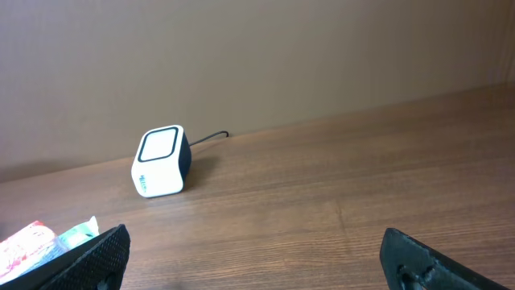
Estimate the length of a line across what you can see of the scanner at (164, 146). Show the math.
Actual size ≈ 11.4 cm
Edges: (147, 131), (189, 168)
Size in the image = √((189 − 147)² + (168 − 131)²) = 56 px
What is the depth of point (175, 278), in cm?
30.8
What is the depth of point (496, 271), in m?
0.238
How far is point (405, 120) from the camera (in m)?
0.515
